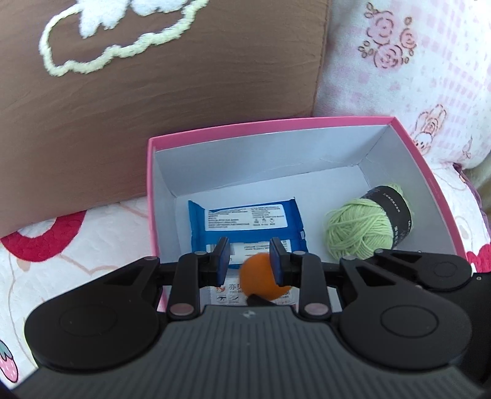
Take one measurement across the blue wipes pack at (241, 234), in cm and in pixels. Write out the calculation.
Real size ~ 12.4 cm
Edges: (191, 235), (304, 233)
Apparent size = sqrt((304 - 191)**2 + (235 - 233)**2) = 113 px
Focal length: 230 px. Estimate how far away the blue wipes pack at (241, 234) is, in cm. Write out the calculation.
Distance from the camera = focal length * real size / apparent size = 230 * 12.4 / 113 = 25.2 cm
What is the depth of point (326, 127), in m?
0.229
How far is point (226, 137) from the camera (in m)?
0.205
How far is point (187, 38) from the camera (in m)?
0.139
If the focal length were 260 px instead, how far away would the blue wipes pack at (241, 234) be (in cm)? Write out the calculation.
Distance from the camera = focal length * real size / apparent size = 260 * 12.4 / 113 = 28.5 cm
